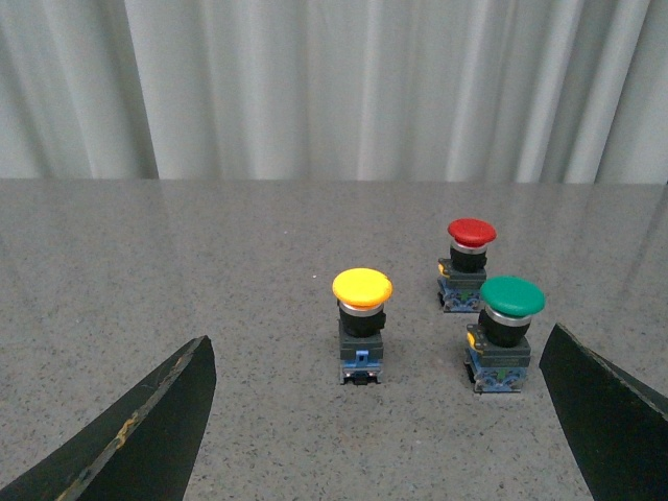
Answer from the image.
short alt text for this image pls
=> Gripper view of three colored push buttons
What distance separates the red-capped button at 472,231 from the yellow button at 362,288 (metres)?
=> Somewhere around 0.124 metres.
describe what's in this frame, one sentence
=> Three push buttons with yellow, red and green caps stand on a speckled gray-brown surface in front of a pale curtain-like backdrop, with dark gripper fingers at the lower left and right edges.
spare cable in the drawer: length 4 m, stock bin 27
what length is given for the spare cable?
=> 4 m
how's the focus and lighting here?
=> Sharp, with soft even lighting
